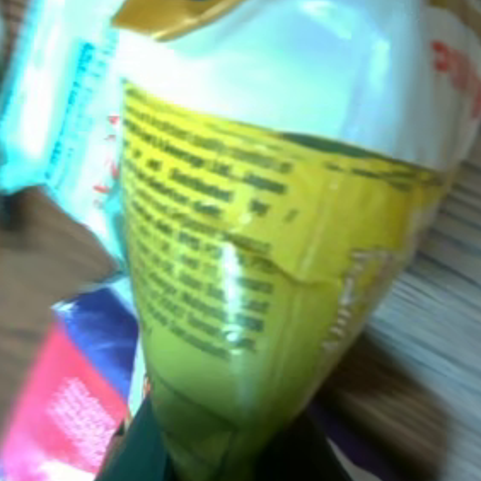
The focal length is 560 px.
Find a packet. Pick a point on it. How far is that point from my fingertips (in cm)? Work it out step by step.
Where the fingertips would meet: at (222, 393), depth ≈ 9.5 cm
Packet: at (314, 53), depth ≈ 5.8 cm
Forward = object depth − fingertip depth = 5.8 − 9.5 = -3.7 cm
Right of the fingertips ≈ 1.0 cm
Down from the fingertips ≈ -4.9 cm
Distance = √(forward² + right² + down²) = √((-3.7)² + 1.0² + (-4.9)²) = 6.2 cm
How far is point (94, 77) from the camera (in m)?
0.16
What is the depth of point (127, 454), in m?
0.06
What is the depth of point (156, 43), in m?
0.06
